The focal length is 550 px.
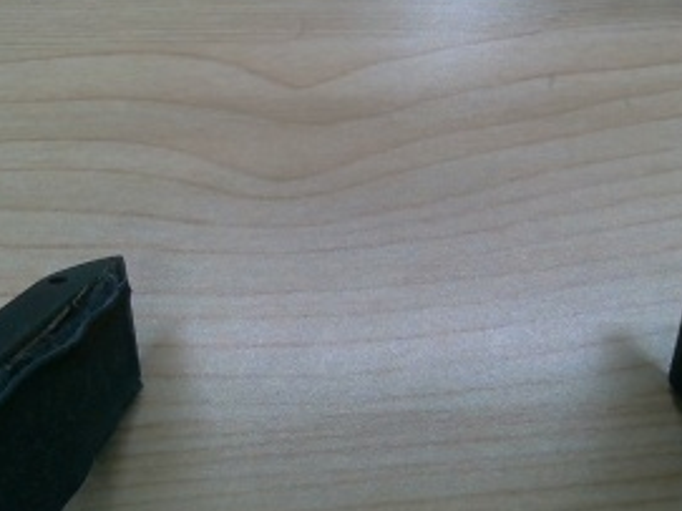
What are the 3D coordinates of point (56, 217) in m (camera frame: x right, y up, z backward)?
(-0.060, 0.008, -0.115)

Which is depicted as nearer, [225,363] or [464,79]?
[225,363]

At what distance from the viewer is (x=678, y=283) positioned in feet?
0.344

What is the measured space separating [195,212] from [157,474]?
2.04 inches

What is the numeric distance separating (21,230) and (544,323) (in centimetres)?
10.7

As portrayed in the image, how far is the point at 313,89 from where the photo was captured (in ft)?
0.426

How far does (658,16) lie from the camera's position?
5.46 inches

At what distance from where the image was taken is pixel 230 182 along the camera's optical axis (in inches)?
4.66

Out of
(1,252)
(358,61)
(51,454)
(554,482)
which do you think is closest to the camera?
(51,454)

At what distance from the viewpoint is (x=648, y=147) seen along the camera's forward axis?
0.121 meters

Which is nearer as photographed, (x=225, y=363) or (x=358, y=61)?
(x=225, y=363)

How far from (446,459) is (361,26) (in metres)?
0.104

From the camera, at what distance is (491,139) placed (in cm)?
12.3

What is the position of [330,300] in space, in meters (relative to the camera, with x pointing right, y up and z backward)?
(-0.002, -0.009, -0.106)

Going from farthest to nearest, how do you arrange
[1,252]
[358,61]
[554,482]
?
[358,61], [1,252], [554,482]

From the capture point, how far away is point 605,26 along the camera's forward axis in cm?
13.8

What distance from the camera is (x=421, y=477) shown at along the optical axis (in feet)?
0.299

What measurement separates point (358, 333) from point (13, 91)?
101 mm

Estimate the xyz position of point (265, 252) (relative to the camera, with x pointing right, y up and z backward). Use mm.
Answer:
(-15, 0, -111)

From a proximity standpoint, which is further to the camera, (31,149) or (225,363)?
(31,149)

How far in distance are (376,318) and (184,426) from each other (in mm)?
40

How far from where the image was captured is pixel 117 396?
77 millimetres

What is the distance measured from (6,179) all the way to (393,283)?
8.7 cm
